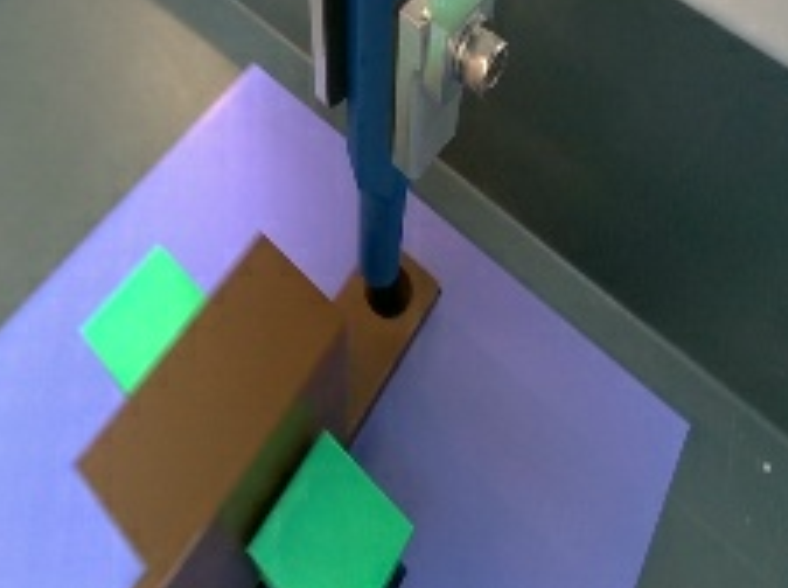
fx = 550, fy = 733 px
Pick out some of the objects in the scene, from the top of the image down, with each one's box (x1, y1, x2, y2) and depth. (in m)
- green block: [81, 245, 207, 392], 0.160 m
- brown block: [336, 256, 441, 441], 0.209 m

